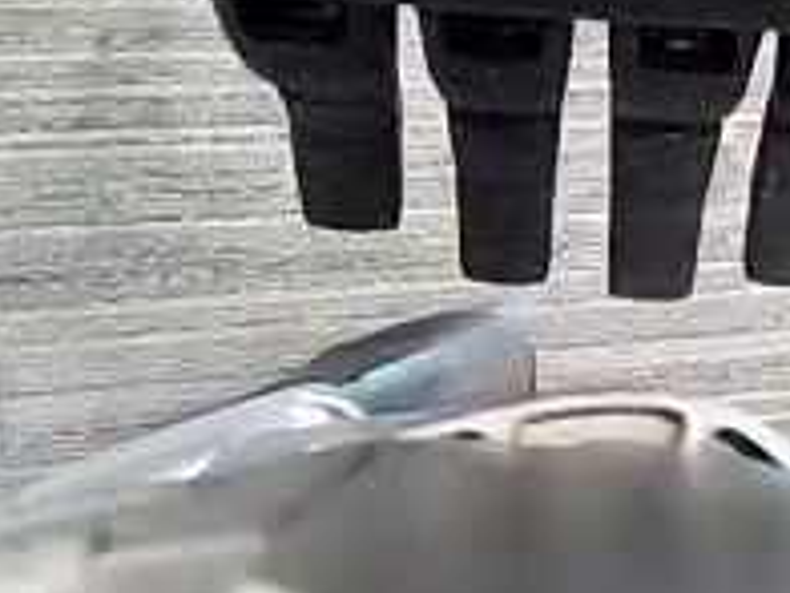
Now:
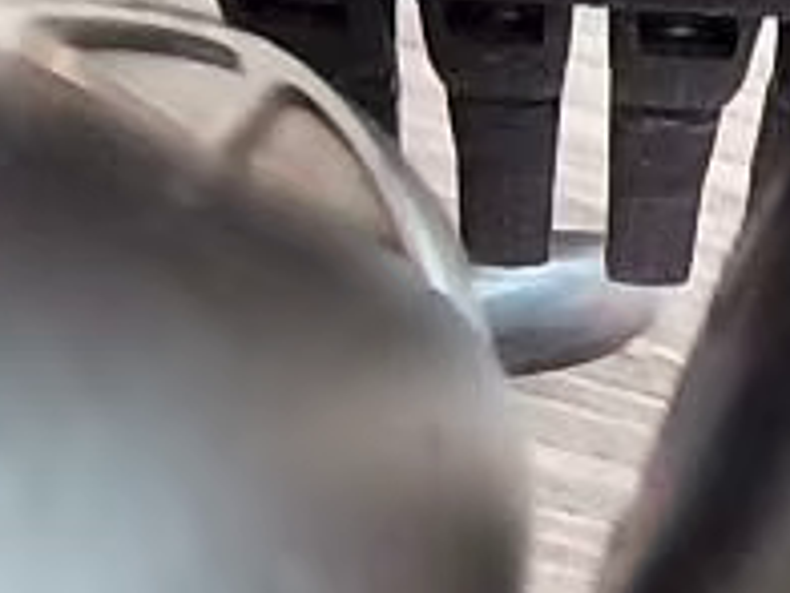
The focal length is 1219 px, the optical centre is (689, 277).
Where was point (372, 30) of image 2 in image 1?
on the gripper
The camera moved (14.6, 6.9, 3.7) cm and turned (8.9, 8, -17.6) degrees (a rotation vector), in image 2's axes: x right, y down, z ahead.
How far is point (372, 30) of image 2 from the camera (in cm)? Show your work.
In image 1: it moves with the camera, so can't triangulate
Depth ≈ 14.2 cm
